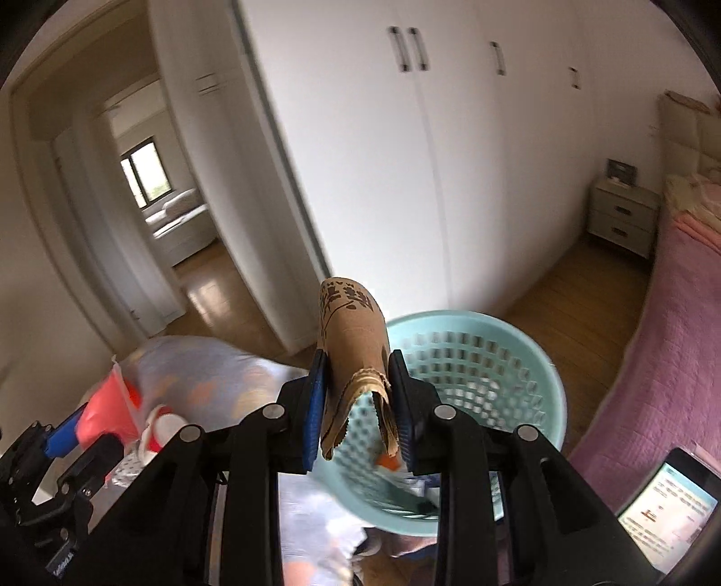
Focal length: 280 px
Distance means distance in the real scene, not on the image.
Prompt: Distance between pixel column 150, row 170 and pixel column 303, row 423 please
Response: Looks like 5.332 m.

Prompt: Compute the norm of the vector from pixel column 192, row 237 to pixel column 184, row 348.
Response: Just about 3.379 m.

Prompt: Not the pixel distance, the real one: how far is pixel column 499, row 414 from pixel column 512, row 97?
Response: Approximately 0.936 m.

Prompt: how far away is pixel column 512, row 97 from the camera in this shot
Response: The depth is 0.647 m.

